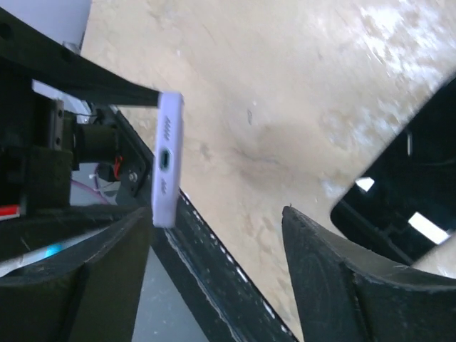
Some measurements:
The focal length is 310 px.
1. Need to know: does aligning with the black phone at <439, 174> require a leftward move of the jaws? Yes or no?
No.
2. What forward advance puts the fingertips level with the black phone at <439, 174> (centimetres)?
~5.9 centimetres.
